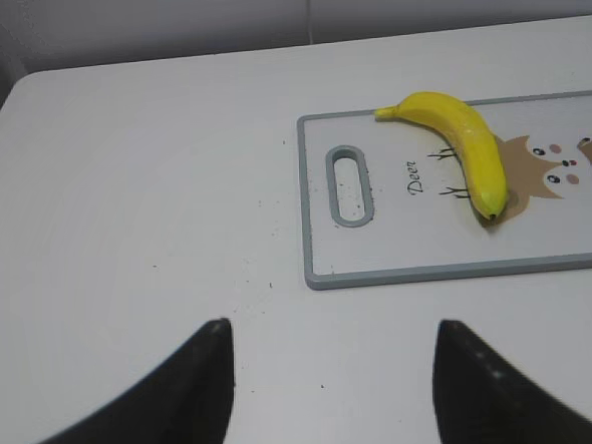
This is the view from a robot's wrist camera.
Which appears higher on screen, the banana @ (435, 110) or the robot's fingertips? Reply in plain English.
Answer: The banana @ (435, 110) is higher in the picture.
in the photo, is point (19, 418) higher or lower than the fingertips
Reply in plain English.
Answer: In the photo, point (19, 418) appears lower than the fingertips.
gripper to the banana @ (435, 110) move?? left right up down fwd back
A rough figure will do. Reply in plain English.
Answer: Looks like 0.11 m to the right, 0.01 m up and 0.40 m forward.
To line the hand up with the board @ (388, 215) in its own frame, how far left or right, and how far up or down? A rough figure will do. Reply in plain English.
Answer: The in-plane displacement from the gripper axis to the board @ (388, 215) amounts to 0.05 m to the right and 0.07 m down.
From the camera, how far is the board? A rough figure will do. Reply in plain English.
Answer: 0.44 m or so.
